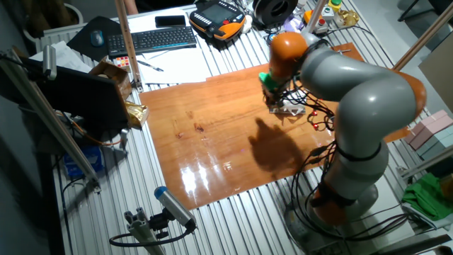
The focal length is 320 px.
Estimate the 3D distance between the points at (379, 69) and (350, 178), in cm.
29.2
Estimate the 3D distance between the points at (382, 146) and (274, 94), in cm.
52.4
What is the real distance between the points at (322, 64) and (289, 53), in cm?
15.6
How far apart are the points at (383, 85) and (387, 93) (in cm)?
2.5
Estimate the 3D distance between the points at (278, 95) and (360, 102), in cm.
56.3
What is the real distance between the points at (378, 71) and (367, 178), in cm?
27.7
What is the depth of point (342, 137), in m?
0.76
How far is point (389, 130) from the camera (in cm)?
72.1
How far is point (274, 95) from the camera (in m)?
1.26
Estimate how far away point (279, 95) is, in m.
1.26
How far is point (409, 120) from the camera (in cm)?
72.5
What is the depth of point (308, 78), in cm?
89.4
